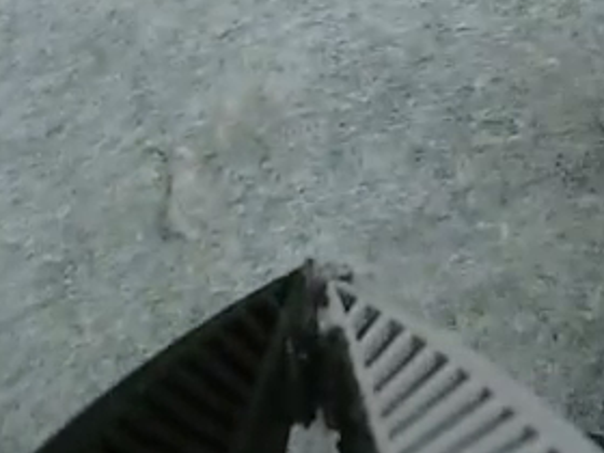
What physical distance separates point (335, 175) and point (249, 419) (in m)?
0.20

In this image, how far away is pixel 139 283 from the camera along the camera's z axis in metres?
0.29

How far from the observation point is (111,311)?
28.5cm

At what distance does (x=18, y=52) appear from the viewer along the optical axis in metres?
0.40

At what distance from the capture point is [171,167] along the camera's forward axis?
1.054ft

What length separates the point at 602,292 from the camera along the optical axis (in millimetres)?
237

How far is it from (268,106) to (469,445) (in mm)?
242

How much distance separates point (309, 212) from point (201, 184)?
0.04 metres

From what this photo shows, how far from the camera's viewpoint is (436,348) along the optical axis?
11.3cm

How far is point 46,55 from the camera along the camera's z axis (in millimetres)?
394

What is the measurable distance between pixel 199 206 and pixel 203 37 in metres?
0.09

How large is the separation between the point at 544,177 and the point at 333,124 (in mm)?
75

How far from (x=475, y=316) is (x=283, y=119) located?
10.8 cm

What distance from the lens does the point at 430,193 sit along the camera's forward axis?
278 millimetres

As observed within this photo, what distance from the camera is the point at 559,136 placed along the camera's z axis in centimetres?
27.7

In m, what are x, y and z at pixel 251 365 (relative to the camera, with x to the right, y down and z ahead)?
(-0.006, 0.016, 0.113)

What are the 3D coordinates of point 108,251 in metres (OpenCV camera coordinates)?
(-0.058, 0.007, 0.303)

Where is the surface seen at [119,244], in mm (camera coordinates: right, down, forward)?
(-55, 5, 304)
